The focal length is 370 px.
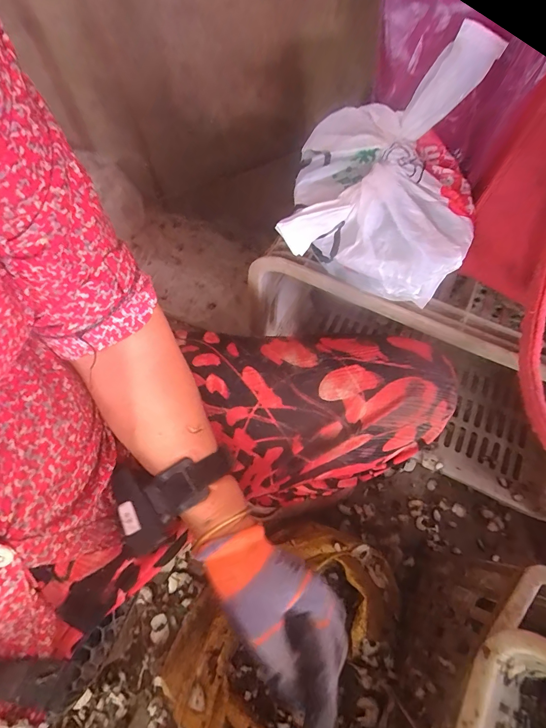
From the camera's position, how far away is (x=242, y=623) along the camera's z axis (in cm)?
25.3

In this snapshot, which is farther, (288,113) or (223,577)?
(288,113)

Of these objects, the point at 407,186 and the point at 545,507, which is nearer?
the point at 407,186

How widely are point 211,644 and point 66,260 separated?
0.522 meters

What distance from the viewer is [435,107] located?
0.282 metres

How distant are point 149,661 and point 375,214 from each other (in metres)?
0.690

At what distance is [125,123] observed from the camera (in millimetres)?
739

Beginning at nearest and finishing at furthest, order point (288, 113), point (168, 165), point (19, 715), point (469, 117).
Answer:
point (19, 715) < point (469, 117) < point (288, 113) < point (168, 165)

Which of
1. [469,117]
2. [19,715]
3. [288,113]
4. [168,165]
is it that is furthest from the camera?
[168,165]

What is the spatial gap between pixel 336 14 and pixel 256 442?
498mm

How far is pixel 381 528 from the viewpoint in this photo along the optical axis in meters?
0.659

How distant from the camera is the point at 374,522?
2.173 feet

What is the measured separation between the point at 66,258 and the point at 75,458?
0.472 feet

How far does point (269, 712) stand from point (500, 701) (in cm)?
33.4

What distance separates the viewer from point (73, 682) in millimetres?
371

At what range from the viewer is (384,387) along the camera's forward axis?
0.305m

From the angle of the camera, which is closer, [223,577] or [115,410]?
[223,577]

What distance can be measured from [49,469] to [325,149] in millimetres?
341

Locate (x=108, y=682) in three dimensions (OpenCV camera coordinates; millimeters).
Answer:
(-243, 470, 543)

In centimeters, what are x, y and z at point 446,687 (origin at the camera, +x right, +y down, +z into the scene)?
(17.9, 33.3, 37.9)

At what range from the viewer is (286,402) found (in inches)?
12.57

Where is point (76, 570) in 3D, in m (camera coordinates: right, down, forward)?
(-0.153, 0.160, 0.286)

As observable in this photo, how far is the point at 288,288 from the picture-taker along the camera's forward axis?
1.832 feet
